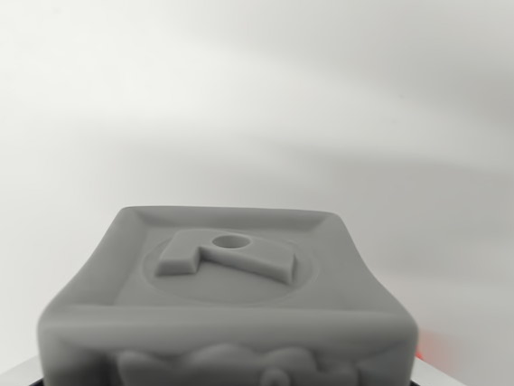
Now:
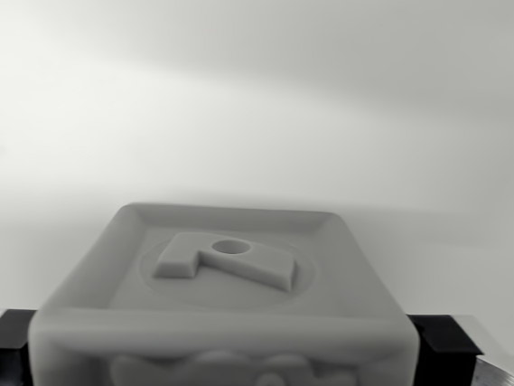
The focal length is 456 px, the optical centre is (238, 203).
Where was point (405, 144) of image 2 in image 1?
[280, 28]
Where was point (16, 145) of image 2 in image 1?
[68, 12]
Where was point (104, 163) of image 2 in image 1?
[116, 26]
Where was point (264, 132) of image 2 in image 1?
[204, 15]
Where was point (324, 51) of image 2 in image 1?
out of view
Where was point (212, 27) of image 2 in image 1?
out of view
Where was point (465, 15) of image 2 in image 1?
out of view
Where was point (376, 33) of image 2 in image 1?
out of view
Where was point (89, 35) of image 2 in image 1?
out of view
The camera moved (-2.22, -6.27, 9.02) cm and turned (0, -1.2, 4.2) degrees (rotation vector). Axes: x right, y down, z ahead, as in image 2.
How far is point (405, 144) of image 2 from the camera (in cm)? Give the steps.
In image 1: (280, 28)
Lens distortion: small
Without the rotation = (280, 28) rotated by (0, 1.2, -4.2) degrees = (277, 25)
Shift in x = 277 - 405 = -128 px
Pixels from centre = 277 - 238 = 39 px
Depth = (focal length * move right - pixels from centre * move ahead) / shift = (456 * (-2.22) - 39 * 9.02) / (-128) = (-1012.32 - 351.78) / (-128) = -1364.1 / (-128) = 10.7 cm
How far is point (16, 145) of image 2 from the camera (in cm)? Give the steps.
In image 1: (68, 12)
Lens distortion: small
Without the rotation = (68, 12) rotated by (0, 1.2, -4.2) degrees = (65, 26)
Shift in y = 26 - 145 = -119 px
Pixels from centre = 26 - 203 = -177 px
Depth = (focal length * move down - pixels from centre * move ahead) / shift = (456 * (-6.27) - (-177) * 9.02) / (-119) = (-2859.12 - (-1596.54)) / (-119) = -1262.58 / (-119) = 10.6 cm
